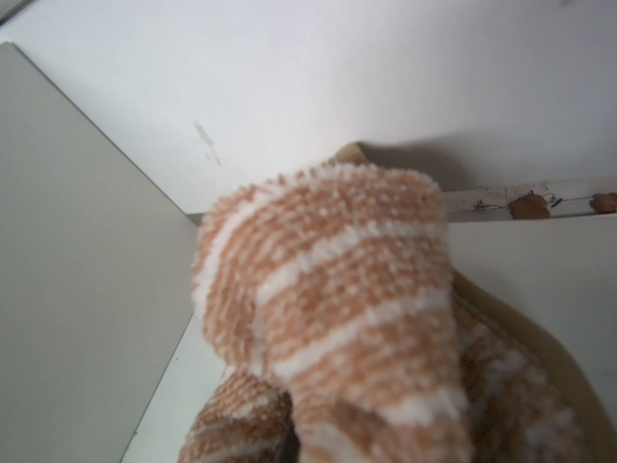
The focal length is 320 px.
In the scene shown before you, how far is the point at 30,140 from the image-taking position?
0.373ft

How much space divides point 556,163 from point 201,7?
9.7 centimetres

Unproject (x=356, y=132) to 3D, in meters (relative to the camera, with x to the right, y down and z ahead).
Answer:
(0.014, -0.026, 0.088)

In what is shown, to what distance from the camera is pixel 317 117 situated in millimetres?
89

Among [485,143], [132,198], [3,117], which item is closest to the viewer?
[485,143]

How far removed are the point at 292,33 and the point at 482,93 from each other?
4.6cm

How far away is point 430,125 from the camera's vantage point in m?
0.080

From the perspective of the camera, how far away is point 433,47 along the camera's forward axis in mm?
66

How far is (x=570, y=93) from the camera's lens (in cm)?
6.7

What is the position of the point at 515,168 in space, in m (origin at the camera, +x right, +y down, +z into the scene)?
(0.057, -0.016, 0.085)

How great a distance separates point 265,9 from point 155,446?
0.511 ft

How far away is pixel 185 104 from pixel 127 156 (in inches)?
2.13

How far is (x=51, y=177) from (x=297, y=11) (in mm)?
109

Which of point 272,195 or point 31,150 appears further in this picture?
point 31,150

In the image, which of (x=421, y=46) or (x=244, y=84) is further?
(x=244, y=84)

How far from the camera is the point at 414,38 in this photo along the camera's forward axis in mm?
66

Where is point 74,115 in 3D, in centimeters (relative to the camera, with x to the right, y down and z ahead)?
(-9.0, -4.2, 12.3)

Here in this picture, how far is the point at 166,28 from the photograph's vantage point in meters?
0.083

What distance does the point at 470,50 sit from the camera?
0.212ft

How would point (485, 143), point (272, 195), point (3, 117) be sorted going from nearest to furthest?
1. point (272, 195)
2. point (485, 143)
3. point (3, 117)

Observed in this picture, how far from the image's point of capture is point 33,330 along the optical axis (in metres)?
0.126

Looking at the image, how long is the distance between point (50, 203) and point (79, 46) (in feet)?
0.181

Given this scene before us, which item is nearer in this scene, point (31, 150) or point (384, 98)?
point (384, 98)
